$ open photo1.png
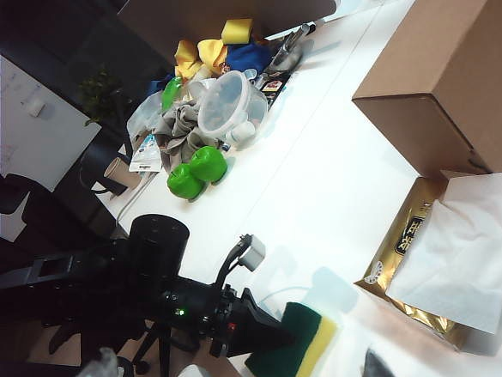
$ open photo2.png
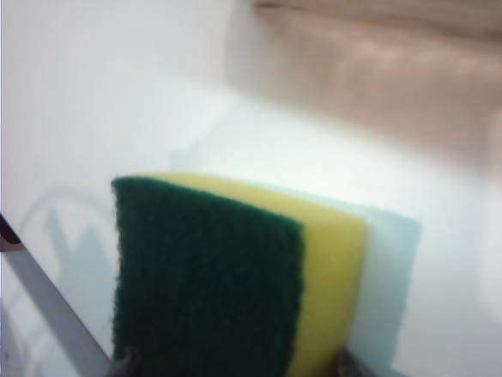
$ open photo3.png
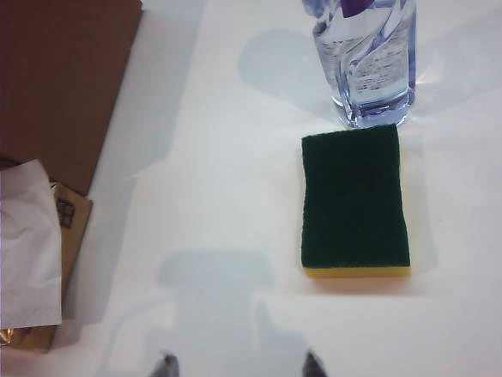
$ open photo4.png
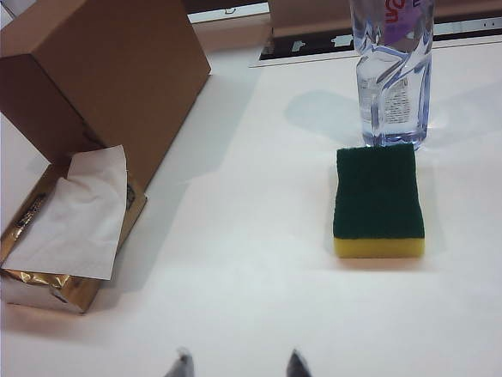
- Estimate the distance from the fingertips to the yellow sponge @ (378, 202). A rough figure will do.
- 25 centimeters in a straight line.
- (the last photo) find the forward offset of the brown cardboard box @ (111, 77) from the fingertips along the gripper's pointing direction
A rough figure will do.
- 33 centimeters.
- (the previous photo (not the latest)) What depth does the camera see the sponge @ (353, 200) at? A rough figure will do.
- The camera is 27 centimeters from the sponge @ (353, 200).
